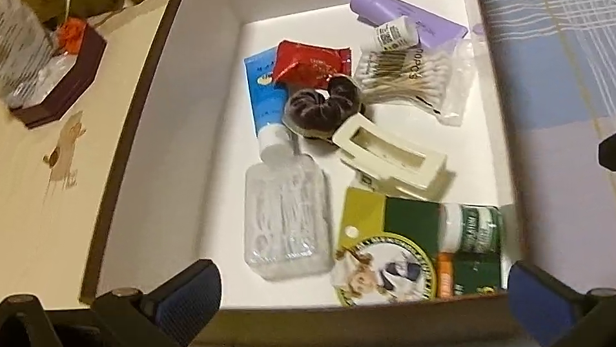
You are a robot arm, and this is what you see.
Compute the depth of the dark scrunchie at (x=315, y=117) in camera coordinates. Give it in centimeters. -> 35.8 centimeters or so.
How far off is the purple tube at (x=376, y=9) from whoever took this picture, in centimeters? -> Its depth is about 43.2 centimeters.
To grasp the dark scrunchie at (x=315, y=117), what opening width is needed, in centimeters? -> Close to 6.1 centimeters.
